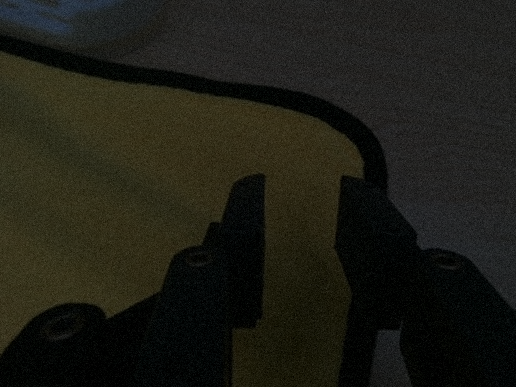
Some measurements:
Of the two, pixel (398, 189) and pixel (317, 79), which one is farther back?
pixel (317, 79)

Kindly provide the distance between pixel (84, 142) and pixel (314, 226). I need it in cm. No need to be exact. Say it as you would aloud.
ten centimetres

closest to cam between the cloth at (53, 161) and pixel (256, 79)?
the cloth at (53, 161)

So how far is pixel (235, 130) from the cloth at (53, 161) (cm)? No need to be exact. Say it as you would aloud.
seven centimetres

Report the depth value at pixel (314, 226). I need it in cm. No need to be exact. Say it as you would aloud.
thirteen centimetres

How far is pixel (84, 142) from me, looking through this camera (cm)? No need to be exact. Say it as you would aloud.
fourteen centimetres

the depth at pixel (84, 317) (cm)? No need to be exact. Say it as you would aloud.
six centimetres

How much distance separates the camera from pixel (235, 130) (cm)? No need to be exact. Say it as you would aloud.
fifteen centimetres

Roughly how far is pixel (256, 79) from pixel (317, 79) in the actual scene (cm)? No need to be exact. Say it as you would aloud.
three centimetres

